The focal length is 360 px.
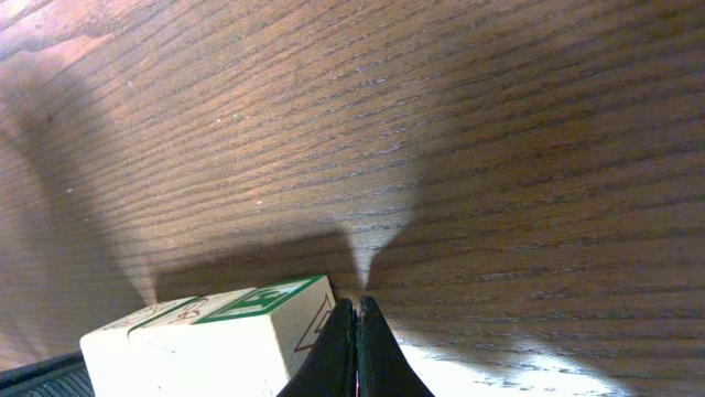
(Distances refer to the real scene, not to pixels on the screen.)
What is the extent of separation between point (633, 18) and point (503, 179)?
3.8 cm

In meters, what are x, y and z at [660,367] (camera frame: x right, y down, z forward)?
(0.065, 0.036, 0.074)

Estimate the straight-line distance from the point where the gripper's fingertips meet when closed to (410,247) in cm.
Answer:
2.7

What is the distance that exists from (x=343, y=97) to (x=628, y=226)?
72 millimetres

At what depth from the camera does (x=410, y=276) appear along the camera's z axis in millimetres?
96

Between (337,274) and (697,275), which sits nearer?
(697,275)

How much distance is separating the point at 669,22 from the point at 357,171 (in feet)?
0.232

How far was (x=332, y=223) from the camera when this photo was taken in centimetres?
10.5

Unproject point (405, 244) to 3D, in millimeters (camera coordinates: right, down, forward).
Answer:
(15, 13, 95)

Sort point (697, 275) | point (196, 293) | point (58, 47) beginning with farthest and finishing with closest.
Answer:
point (58, 47), point (196, 293), point (697, 275)

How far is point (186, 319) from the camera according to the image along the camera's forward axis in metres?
0.103

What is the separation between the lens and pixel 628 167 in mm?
72

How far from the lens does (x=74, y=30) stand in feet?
0.493

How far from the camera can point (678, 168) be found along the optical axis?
68 mm

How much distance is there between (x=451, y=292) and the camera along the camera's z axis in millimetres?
92

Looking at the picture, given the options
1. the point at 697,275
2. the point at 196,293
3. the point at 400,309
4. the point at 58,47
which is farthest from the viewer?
the point at 58,47

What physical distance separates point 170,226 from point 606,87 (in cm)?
14.2

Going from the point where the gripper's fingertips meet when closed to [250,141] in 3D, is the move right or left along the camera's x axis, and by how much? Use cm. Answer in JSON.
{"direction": "left", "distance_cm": 3.1}

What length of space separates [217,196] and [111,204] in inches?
2.54

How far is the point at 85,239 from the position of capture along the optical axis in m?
0.168

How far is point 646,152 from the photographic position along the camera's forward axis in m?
0.070

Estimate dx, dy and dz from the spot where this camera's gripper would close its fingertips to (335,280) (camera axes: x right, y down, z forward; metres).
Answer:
(-0.004, -0.010, 0.012)

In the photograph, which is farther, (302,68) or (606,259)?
(302,68)

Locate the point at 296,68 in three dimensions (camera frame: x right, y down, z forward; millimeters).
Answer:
(-15, -37, 103)

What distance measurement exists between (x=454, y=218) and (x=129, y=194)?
0.431 feet

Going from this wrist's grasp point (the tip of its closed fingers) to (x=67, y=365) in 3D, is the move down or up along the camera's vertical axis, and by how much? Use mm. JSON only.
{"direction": "down", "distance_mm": 31}

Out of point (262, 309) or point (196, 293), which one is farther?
point (196, 293)
